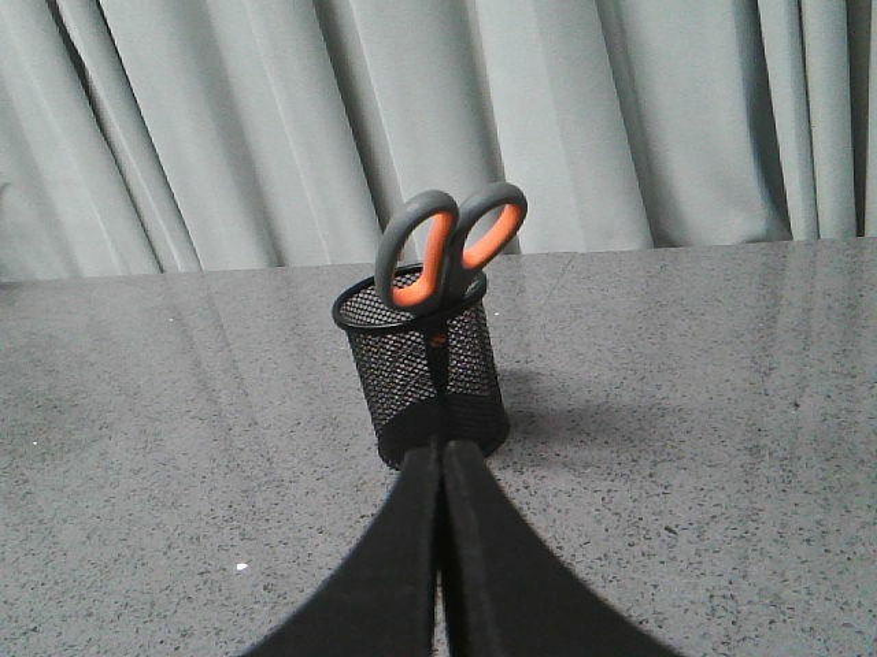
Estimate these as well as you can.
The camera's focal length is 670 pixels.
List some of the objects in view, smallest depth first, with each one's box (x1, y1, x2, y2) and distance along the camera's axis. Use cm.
1. gray and orange scissors: [374, 182, 528, 316]; 32.2 cm
2. black mesh pen holder: [333, 272, 508, 468]; 35.8 cm
3. white curtain: [0, 0, 877, 281]; 80.3 cm

